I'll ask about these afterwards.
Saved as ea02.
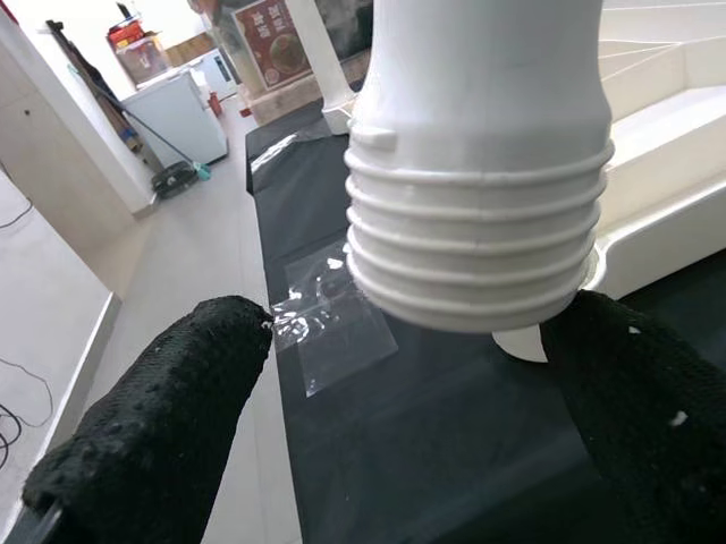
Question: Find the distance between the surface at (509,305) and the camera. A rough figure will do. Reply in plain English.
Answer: Measured from the camera, the surface at (509,305) is 3 inches away.

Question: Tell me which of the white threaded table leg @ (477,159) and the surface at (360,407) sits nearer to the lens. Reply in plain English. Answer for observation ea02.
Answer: Between the white threaded table leg @ (477,159) and the surface at (360,407), the one that comes first in depth is the white threaded table leg @ (477,159).

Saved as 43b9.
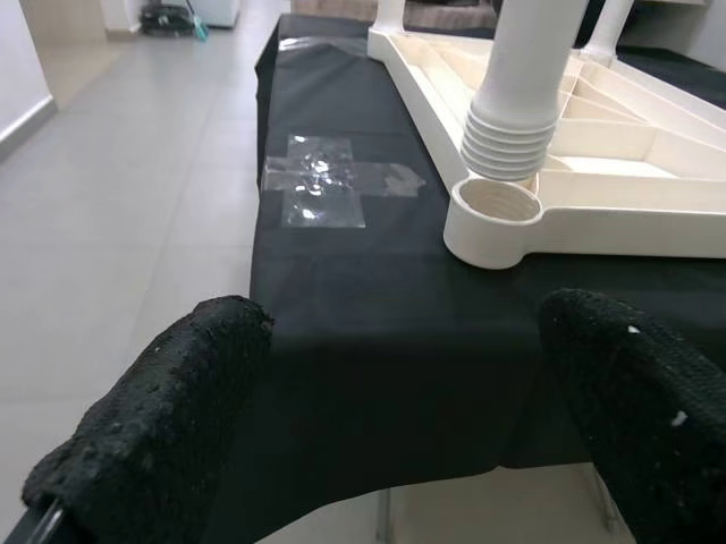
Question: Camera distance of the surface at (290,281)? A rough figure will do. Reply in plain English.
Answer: From the lens, the surface at (290,281) is about 10 inches away.

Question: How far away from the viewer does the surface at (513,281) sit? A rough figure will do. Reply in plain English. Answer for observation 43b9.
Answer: The surface at (513,281) appears at a camera distance of 11 inches.

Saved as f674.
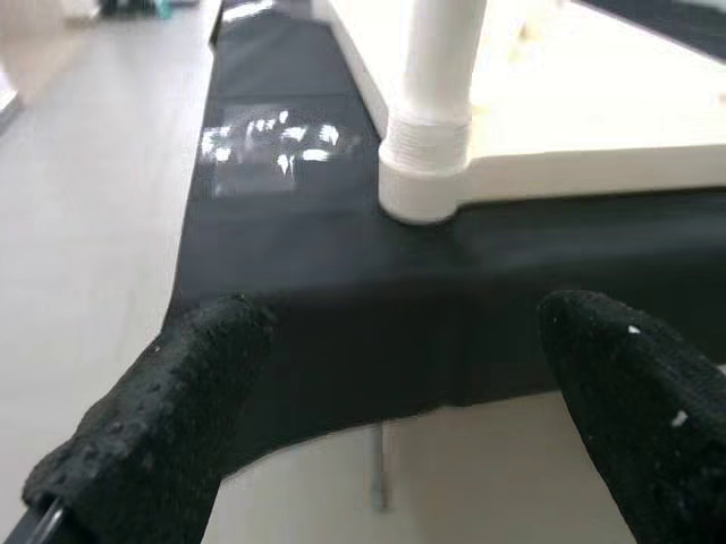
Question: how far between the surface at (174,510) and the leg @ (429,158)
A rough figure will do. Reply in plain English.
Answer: The straight-line distance between the surface at (174,510) and the leg @ (429,158) is 8 inches.

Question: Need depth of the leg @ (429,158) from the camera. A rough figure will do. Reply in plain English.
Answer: Along the camera's viewing axis, the leg @ (429,158) is 9 inches out.

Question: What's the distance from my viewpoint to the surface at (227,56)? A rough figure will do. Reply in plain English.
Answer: Relative to the camera, the surface at (227,56) sits at a depth of 19 inches.

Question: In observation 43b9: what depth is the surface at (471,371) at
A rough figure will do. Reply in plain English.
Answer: The surface at (471,371) appears at a camera distance of 10 inches.

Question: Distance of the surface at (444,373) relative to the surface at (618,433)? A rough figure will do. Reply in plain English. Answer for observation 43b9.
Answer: The real-world distance between the surface at (618,433) and the surface at (444,373) is approximately 7 inches.

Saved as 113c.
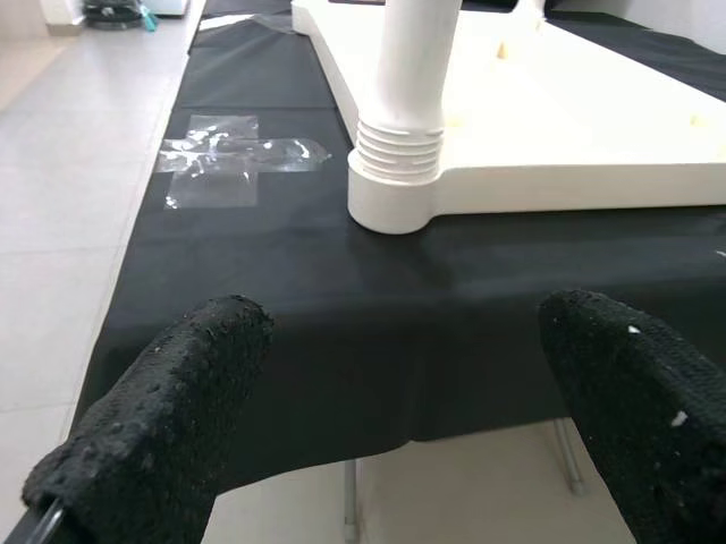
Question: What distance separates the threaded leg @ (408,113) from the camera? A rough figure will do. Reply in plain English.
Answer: Relative to the camera, the threaded leg @ (408,113) sits at a depth of 9 inches.

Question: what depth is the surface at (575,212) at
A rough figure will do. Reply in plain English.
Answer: Measured from the camera, the surface at (575,212) is 13 inches away.

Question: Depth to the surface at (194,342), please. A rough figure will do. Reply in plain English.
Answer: From the look of it, the surface at (194,342) is 3 inches from the camera.

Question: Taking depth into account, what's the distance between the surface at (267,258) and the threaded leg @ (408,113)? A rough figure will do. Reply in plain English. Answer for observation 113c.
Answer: As the crow flies, the surface at (267,258) to the threaded leg @ (408,113) is 4 inches.

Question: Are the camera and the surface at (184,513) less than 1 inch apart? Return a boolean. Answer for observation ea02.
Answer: false

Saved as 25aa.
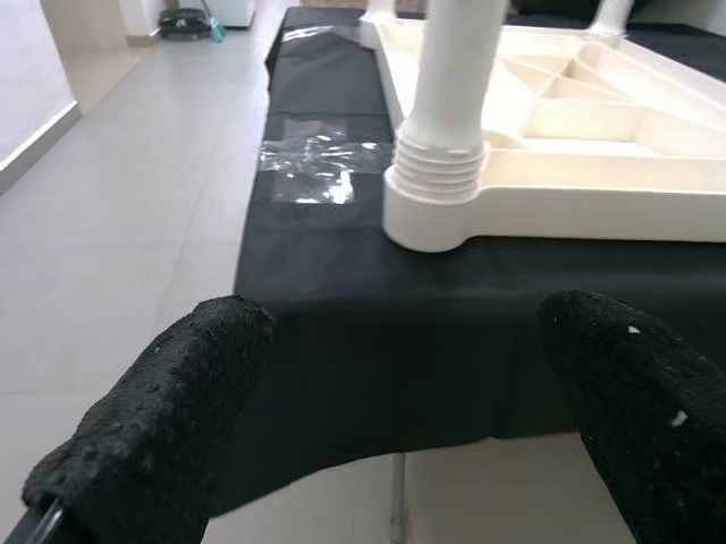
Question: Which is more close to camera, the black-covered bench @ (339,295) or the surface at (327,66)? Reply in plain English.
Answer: Comparing the black-covered bench @ (339,295) with the surface at (327,66), the nearer to the camera is the black-covered bench @ (339,295).

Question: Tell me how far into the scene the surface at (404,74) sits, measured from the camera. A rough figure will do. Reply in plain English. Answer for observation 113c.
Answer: The surface at (404,74) has a depth from the camera of 9 inches.

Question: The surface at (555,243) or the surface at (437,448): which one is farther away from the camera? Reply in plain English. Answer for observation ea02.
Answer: Of the pair the surface at (555,243) and the surface at (437,448), the one farther out is the surface at (437,448).

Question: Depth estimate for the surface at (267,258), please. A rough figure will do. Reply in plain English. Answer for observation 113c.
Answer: The distance between the lens and the surface at (267,258) is 10 inches.

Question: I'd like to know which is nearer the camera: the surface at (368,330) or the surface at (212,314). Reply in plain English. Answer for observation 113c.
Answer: Weighing the surface at (368,330) against the surface at (212,314) for camera distance, the nearer is the surface at (212,314).

